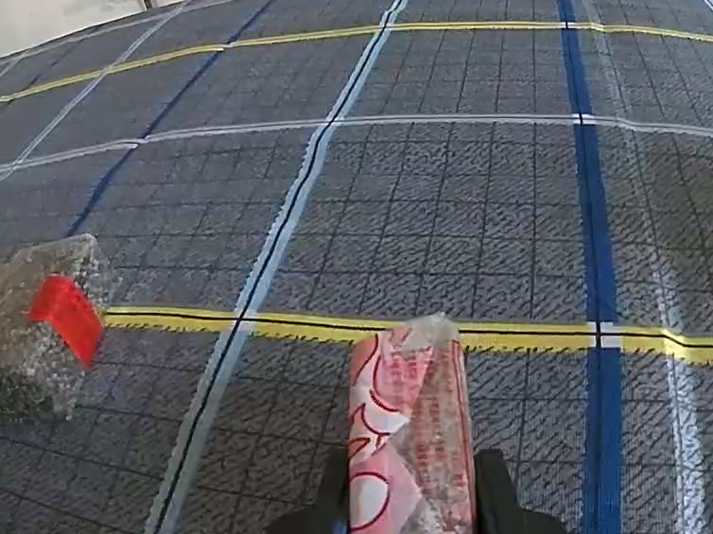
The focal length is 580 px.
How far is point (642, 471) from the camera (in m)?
0.123
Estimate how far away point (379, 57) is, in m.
0.280
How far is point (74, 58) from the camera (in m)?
0.396
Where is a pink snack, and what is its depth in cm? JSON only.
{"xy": [414, 435], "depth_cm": 10.4}
